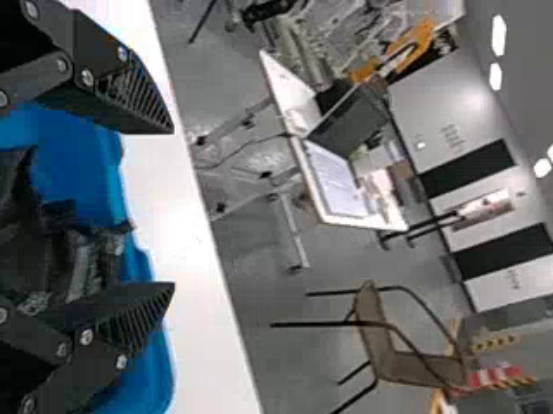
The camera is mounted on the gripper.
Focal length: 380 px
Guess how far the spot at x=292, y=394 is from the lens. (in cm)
179.6 cm.

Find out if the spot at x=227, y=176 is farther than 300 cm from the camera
No.

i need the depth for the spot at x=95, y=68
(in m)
0.130 m.

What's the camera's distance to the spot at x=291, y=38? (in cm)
416.2 cm.

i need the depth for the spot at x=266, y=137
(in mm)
2801 mm.

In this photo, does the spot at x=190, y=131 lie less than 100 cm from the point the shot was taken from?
No.

